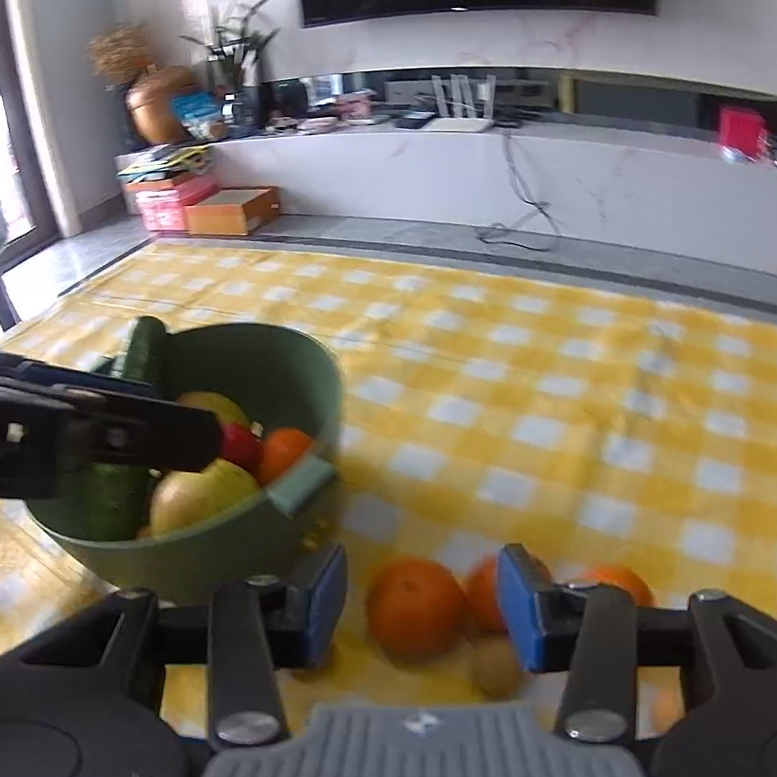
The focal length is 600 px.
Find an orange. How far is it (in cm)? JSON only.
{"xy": [417, 602], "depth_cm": 25.6}
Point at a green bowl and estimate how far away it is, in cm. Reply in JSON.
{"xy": [276, 373], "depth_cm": 37.9}
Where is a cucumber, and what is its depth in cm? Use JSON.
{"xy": [117, 491], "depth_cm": 30.9}
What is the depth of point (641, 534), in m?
0.317
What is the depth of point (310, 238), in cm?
185.9
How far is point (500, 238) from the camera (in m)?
1.705
